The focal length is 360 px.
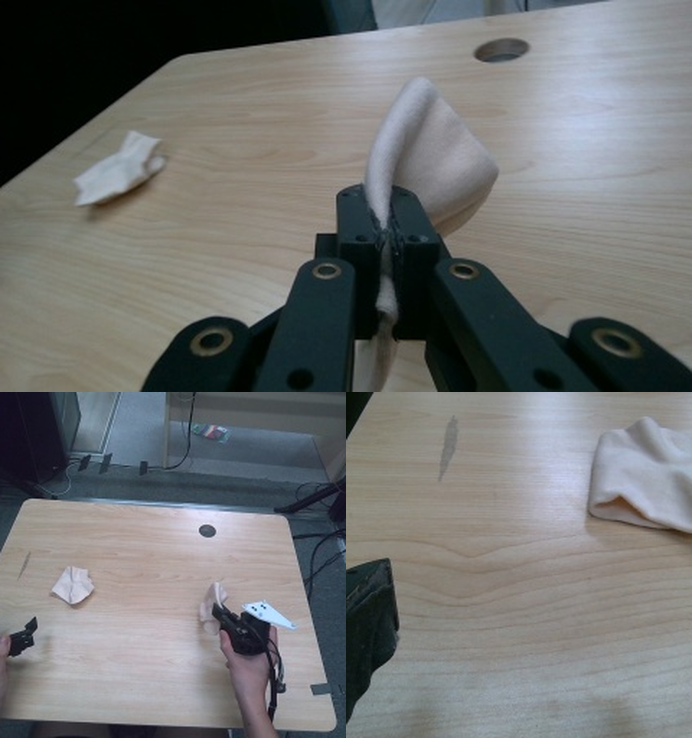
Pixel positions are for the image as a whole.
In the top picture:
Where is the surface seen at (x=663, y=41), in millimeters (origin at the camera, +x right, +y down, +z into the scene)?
(255, -123, 283)

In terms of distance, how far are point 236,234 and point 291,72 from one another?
258 millimetres

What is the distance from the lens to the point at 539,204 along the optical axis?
8.19 inches

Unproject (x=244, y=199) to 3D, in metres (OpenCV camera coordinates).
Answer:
(-0.082, 0.004, 0.289)

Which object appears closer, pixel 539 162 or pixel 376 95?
pixel 539 162

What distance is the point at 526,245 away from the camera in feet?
0.630

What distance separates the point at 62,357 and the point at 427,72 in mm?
368

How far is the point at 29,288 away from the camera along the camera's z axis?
28.5 centimetres

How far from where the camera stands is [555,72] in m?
0.293

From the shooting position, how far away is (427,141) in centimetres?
12.0

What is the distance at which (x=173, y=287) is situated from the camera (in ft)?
0.797

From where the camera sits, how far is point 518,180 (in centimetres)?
22.5

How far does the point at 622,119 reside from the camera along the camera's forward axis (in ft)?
0.775

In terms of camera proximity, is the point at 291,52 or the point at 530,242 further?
the point at 291,52

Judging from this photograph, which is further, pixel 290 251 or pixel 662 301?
pixel 290 251

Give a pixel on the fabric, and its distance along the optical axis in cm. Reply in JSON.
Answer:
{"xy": [424, 155], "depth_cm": 12.0}

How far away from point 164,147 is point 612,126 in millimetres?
414

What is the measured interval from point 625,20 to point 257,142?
359 mm
